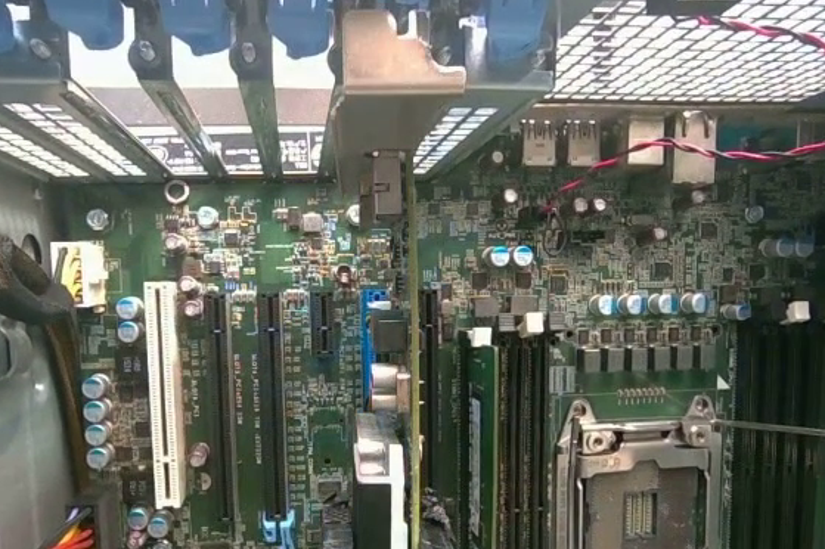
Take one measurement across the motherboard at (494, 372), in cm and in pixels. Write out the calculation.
Actual size: about 27.6 cm
Edge pixels: (81, 344), (737, 389)
Size in pixels = sqrt((737 - 81)^2 + (389 - 344)^2) = 658 px
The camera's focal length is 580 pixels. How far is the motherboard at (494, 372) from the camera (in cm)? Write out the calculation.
Depth = focal length * actual size / size in pixels = 580 * 27.6 / 658 = 24.3 cm
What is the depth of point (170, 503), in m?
0.219
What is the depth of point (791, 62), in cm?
16.8
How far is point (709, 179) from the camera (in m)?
0.213
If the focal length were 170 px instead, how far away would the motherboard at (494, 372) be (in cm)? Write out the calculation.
Depth = focal length * actual size / size in pixels = 170 * 27.6 / 658 = 7.1 cm
